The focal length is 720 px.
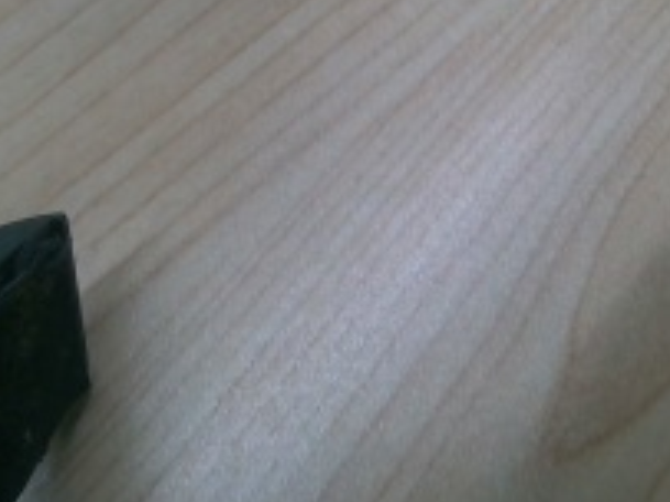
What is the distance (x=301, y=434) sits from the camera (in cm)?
9.5

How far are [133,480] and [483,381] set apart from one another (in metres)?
0.047

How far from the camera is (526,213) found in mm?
105

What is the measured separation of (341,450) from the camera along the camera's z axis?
0.094 meters

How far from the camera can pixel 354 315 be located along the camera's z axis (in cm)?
10.0

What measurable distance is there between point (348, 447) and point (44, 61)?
0.257ft

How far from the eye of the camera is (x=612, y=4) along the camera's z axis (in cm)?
11.8

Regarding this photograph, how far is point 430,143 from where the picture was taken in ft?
0.358

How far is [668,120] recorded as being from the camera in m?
0.110

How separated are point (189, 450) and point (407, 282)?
36mm

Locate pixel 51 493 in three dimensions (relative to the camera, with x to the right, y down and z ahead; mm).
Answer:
(-36, 30, 93)

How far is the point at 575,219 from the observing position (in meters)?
0.104

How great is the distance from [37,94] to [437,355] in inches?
2.94

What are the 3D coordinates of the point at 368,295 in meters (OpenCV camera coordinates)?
(0.005, 0.006, 0.101)

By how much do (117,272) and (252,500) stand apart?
1.44 inches

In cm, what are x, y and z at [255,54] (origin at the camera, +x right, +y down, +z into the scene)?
(-1.3, -3.2, 11.6)

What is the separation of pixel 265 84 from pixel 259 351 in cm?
4.3

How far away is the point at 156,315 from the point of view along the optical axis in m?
0.101
